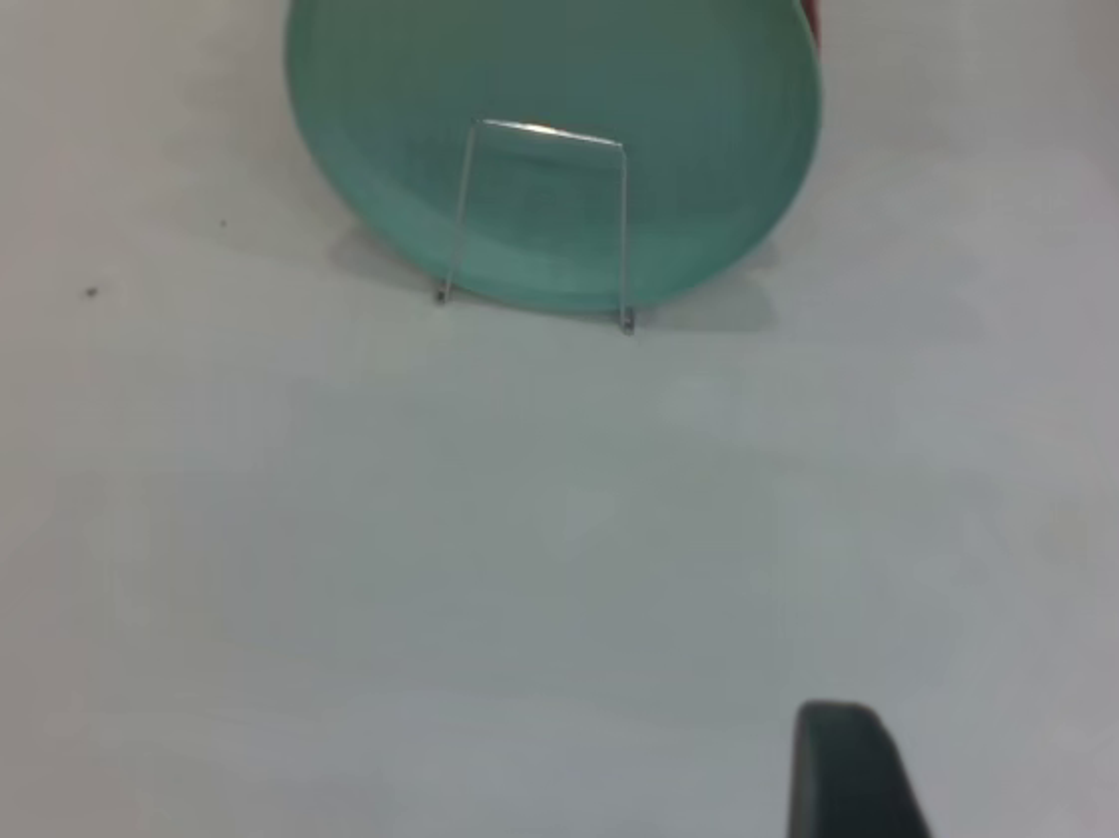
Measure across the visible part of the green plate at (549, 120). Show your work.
True size ≈ 21.1 cm
Edges: (318, 165), (810, 165)
Size in the image = 810 - 318 = 492 px
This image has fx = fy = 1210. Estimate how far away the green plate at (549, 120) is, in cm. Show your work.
Depth = focal length · true size / size in the image = 1210 · 21.1 / 492 = 51.9 cm
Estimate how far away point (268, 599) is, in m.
0.467
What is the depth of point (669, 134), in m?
0.529
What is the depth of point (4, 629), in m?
0.454
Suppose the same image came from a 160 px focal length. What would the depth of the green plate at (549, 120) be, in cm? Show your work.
Depth = focal length · true size / size in the image = 160 · 21.1 / 492 = 6.9 cm
